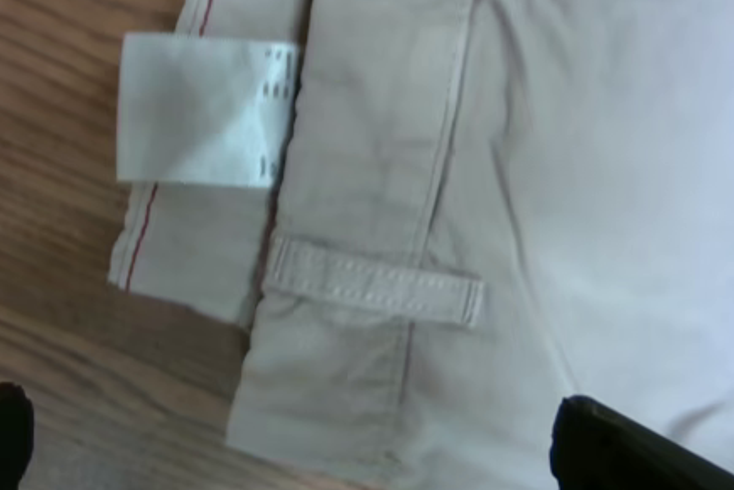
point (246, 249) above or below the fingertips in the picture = above
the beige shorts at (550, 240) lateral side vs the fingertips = right
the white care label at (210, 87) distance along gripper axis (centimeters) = 10.7
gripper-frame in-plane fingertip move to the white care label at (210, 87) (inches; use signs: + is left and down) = [+1.1, -1.3]
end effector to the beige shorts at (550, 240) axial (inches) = 3.8
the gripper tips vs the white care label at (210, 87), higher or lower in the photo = lower
